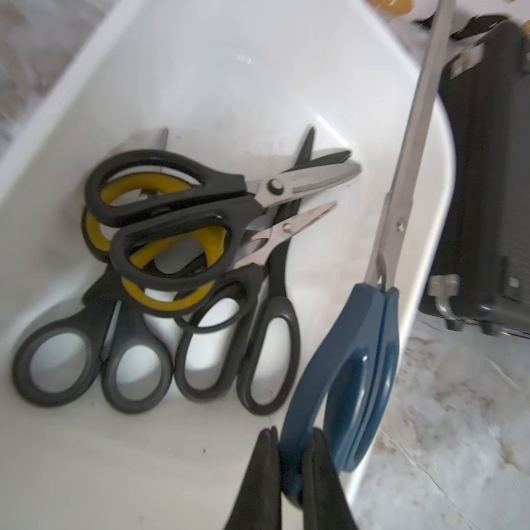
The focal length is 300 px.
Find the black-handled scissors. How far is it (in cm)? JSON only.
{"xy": [88, 324], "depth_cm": 13.6}
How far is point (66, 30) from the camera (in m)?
0.139
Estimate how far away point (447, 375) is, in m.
0.249
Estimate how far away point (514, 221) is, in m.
0.189
